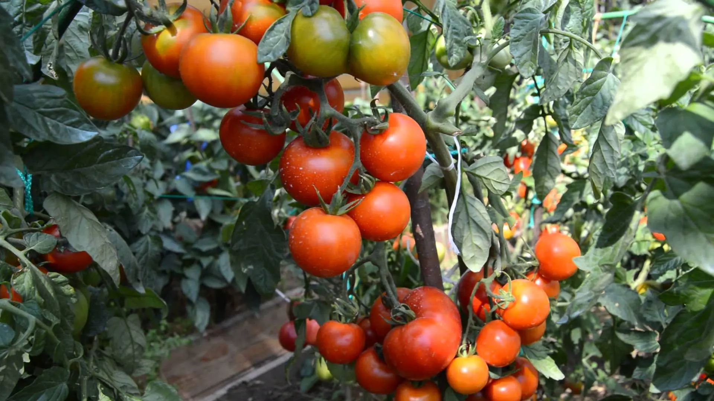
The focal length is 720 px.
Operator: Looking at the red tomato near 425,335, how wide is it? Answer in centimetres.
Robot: 6.1cm.
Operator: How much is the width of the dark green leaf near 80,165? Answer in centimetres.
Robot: 4.3cm.
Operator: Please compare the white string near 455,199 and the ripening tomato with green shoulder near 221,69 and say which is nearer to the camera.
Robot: The ripening tomato with green shoulder.
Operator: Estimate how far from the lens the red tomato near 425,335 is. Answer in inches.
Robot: 25.8in.
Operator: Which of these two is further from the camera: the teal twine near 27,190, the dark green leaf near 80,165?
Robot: The teal twine.
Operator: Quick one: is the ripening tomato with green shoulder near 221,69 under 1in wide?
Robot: No.
